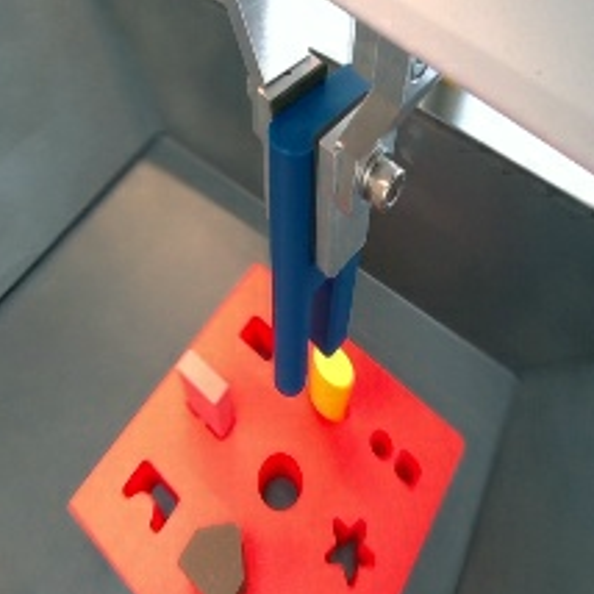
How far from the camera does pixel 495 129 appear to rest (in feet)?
2.01

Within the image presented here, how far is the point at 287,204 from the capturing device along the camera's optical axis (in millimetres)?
130

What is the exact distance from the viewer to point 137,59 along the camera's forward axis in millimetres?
548

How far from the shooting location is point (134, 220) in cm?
51.8

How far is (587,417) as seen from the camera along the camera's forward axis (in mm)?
372

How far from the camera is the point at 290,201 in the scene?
5.09 inches

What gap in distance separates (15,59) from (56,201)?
0.12 metres

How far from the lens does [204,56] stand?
0.49 meters

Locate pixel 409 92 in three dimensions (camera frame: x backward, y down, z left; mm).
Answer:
(-104, -37, -27)

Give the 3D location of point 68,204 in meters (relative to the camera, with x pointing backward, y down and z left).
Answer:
(-0.508, -0.082, 0.270)

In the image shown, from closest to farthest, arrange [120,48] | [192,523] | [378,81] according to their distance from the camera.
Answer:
1. [378,81]
2. [192,523]
3. [120,48]

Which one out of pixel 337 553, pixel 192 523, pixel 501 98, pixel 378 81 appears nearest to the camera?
pixel 501 98

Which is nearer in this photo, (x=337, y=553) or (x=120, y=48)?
(x=337, y=553)

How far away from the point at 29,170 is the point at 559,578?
584 mm

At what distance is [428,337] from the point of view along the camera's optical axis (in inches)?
18.41

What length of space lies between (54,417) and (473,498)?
400 mm

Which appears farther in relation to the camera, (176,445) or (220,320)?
(220,320)

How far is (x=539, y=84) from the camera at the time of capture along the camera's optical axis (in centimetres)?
6.7

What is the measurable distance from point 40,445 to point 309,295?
1.179ft

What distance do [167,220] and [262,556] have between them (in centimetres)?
32.0

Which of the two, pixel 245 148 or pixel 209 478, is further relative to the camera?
pixel 245 148

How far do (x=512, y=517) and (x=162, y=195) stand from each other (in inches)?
17.94

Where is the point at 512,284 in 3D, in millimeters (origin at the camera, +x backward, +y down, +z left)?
(-416, -9, -207)
